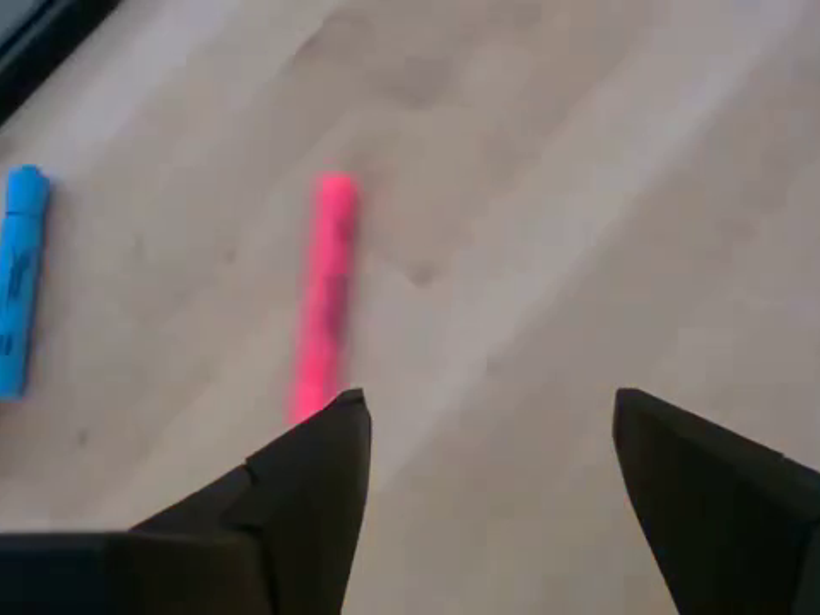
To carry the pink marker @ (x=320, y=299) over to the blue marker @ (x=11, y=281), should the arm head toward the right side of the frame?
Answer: No
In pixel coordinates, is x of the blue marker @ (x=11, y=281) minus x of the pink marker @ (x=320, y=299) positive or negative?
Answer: Negative
